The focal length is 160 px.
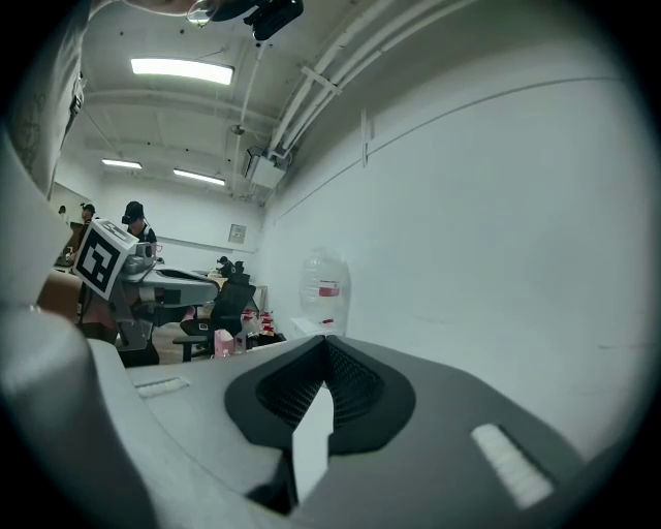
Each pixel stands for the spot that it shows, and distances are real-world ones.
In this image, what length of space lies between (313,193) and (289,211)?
2.667 feet

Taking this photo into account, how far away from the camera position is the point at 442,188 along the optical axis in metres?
0.592

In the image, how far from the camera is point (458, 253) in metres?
0.521

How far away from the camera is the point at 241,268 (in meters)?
3.809

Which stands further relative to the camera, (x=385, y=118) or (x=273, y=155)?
(x=273, y=155)

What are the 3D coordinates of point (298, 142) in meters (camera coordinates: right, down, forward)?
(-0.497, -2.044, 2.329)

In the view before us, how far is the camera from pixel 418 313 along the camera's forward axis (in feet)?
2.043

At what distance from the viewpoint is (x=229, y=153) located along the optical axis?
8.587 ft

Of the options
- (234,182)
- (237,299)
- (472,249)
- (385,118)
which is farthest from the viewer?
(234,182)

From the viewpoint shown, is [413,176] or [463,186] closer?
[463,186]

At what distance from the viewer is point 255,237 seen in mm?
4678

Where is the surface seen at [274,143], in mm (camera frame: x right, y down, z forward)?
(-719, -1568, 1764)

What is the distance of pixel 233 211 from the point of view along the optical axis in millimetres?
4226

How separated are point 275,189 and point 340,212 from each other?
3191mm

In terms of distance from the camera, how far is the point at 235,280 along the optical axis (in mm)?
1815

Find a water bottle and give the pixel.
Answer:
[323, 281]

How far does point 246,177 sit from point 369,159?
108.69 inches

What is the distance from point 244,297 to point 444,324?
74.91 inches
